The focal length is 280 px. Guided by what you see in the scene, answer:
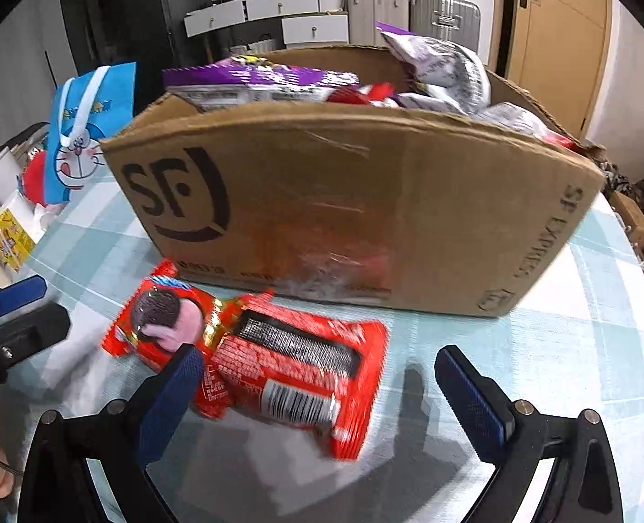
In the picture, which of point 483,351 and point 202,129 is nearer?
point 202,129

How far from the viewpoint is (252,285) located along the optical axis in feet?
0.509

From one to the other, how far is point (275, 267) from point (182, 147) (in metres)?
0.072

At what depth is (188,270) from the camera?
154mm

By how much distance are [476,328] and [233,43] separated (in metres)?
2.243

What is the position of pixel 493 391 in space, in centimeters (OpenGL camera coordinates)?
(5.5, -4.1, -7.1)

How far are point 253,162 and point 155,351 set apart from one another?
9.5 cm

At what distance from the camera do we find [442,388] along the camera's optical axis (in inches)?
3.94

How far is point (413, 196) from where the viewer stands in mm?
91

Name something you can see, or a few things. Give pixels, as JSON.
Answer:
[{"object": "red cookie pack", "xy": [261, 356]}, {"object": "brown SF cardboard box", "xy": [352, 210]}, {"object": "yellow box", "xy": [9, 237]}]

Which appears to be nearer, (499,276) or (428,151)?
(428,151)

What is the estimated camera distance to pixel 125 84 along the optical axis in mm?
349

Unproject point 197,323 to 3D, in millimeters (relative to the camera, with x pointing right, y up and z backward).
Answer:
(-57, -28, -118)

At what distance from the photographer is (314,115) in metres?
0.076

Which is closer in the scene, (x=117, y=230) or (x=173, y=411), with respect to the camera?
(x=173, y=411)

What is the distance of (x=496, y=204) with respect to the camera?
0.277 feet

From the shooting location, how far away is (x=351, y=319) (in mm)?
155

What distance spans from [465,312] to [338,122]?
0.124 m
